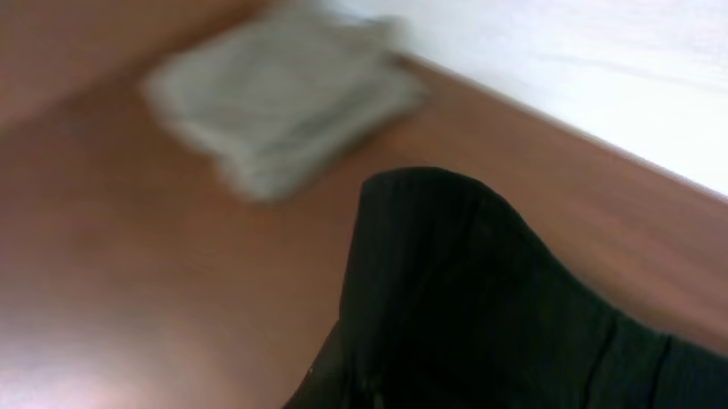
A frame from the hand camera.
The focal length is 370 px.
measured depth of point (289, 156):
16.1 in
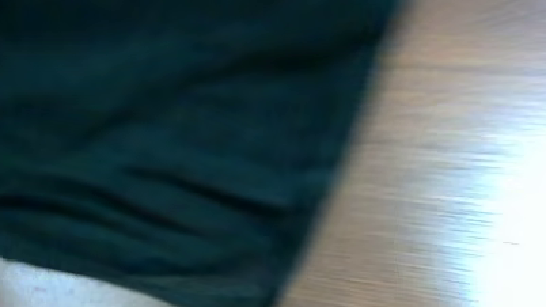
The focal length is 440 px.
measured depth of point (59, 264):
8.7 in
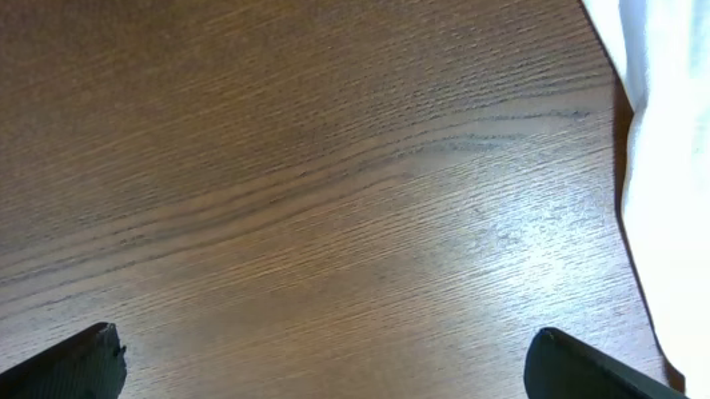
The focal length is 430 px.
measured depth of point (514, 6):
8.0 in
